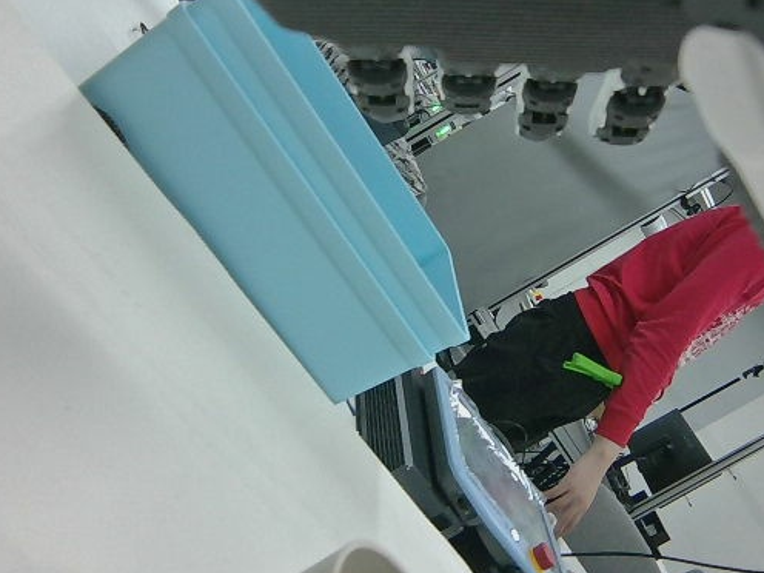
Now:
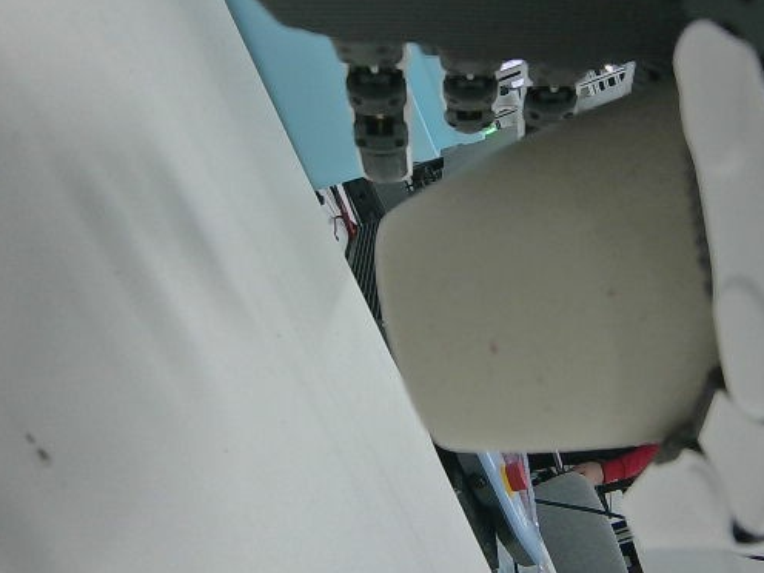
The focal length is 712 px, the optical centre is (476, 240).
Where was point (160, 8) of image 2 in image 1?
[206, 352]
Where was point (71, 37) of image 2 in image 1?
[172, 457]
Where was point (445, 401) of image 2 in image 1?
out of view
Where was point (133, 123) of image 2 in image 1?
[222, 491]
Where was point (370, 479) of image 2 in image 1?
out of view
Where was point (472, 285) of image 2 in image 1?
out of view
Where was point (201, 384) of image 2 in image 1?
out of view
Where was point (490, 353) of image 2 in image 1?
out of view
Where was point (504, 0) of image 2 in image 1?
on the gripper
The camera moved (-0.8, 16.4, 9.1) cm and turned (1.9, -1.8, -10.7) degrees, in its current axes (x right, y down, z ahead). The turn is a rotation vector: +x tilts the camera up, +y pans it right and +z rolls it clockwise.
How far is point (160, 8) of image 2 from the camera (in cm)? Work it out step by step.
Match in image 1: (206, 352)
Lens distortion: small
With the camera's turn undone = (206, 352) rotated by (-1.9, 1.8, 10.7) degrees = (212, 325)
Shift in y = 325 − 8 = 317 px
Pixels from centre = 325 − 240 = 85 px
Depth = (focal length × move down − pixels from centre × move ahead) / shift = (712 × 16.4 − 85 × 9.1) / 317 = (11676.8 − 773.5) / 317 = 10903.3 / 317 = 34.4 cm
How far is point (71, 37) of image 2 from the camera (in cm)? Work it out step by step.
Match in image 1: (172, 457)
Lens distortion: small
With the camera's turn undone = (172, 457) rotated by (-1.9, 1.8, 10.7) degrees = (158, 422)
Shift in y = 422 − 37 = 385 px
Pixels from centre = 422 − 240 = 182 px
Depth = (focal length × move down − pixels from centre × move ahead) / shift = (712 × 16.4 − 182 × 9.1) / 385 = (11676.8 − 1656.2) / 385 = 10020.6 / 385 = 26.0 cm
